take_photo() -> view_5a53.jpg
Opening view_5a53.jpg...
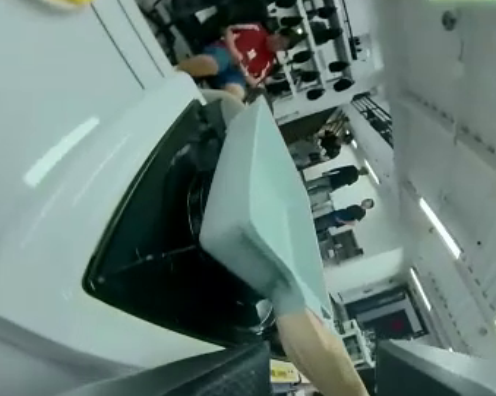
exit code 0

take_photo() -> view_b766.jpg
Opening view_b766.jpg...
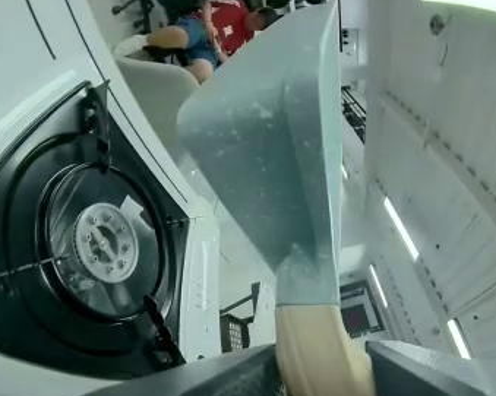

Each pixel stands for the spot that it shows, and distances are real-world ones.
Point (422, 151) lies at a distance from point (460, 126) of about 0.9 m.
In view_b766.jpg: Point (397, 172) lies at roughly 3.3 m from the camera.
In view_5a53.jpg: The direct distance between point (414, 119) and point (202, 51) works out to 3.4 m.
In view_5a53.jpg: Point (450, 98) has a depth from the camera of 1.9 m.
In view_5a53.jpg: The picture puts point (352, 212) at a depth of 3.5 m.
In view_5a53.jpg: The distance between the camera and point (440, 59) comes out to 1.9 m.
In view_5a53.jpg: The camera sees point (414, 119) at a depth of 3.0 m.
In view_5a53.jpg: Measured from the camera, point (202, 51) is 1.6 m away.
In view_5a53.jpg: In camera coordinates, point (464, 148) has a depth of 1.7 m.
